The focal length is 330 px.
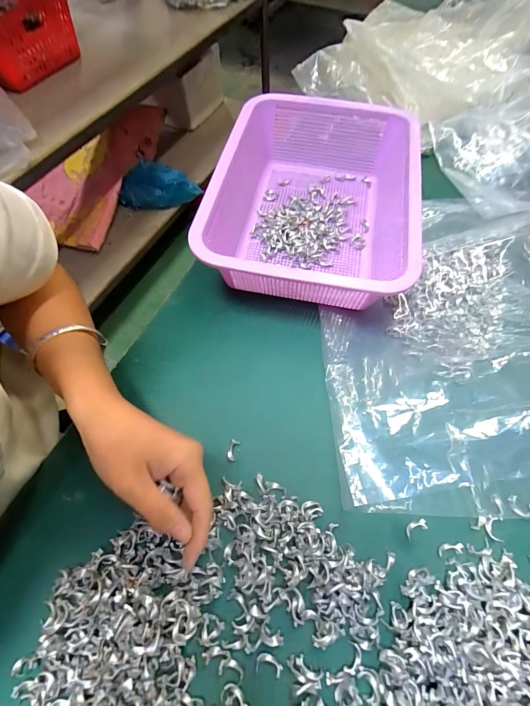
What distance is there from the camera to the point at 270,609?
24.8 cm

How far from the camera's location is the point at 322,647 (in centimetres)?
23.8

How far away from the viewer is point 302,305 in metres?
0.373

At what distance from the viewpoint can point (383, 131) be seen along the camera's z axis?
0.422 m

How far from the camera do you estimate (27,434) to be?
0.319 metres

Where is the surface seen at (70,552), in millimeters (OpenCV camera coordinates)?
(-160, 164, 271)

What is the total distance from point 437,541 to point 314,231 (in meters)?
0.349

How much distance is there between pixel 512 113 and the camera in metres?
0.464

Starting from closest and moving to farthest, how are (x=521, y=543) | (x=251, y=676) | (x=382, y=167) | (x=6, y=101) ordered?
(x=251, y=676) < (x=521, y=543) < (x=382, y=167) < (x=6, y=101)

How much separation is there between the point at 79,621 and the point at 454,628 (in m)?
0.270

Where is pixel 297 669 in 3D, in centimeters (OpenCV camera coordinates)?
(2.3, 22.3, 23.2)

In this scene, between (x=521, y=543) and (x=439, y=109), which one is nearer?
(x=521, y=543)

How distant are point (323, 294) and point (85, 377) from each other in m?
0.233

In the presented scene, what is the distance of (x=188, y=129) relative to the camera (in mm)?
1332

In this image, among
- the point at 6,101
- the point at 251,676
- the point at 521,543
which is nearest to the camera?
the point at 251,676

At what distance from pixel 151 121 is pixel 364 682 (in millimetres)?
1479

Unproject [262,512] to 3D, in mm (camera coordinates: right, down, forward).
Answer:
(-2, 132, 272)

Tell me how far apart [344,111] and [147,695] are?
595mm

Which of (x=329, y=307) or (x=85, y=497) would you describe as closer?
(x=85, y=497)

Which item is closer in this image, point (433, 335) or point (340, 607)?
point (340, 607)

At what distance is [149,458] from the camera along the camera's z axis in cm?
21.9

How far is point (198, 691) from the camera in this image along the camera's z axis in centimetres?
22.8

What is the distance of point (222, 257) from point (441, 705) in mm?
366
